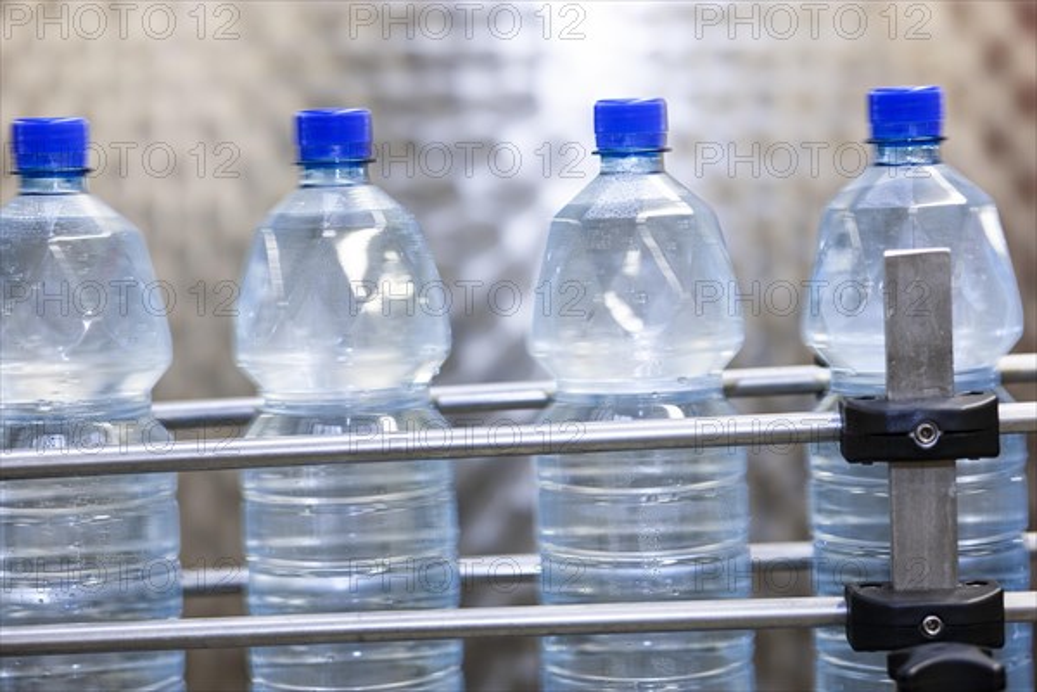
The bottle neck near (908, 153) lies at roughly 98.1 centimetres from the camera.
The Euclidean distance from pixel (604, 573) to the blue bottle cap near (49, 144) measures 28.4 centimetres.
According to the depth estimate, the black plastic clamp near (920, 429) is 87.1 centimetres from the camera.
